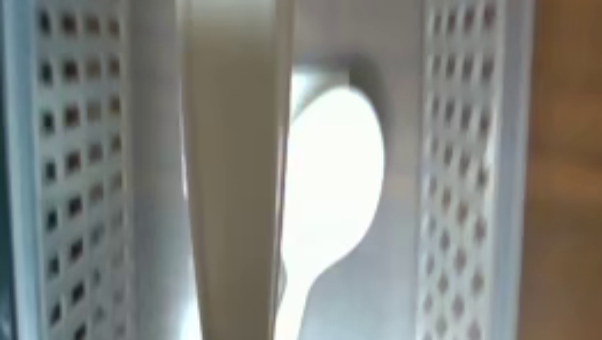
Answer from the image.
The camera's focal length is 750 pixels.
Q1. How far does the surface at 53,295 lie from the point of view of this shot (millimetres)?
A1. 199 mm

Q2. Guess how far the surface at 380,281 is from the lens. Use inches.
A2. 11 in

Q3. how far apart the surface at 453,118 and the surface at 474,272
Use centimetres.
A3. 6 cm

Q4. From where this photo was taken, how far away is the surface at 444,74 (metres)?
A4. 0.26 m

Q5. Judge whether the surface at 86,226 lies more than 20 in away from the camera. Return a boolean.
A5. false

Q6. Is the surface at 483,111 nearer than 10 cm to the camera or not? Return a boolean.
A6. false

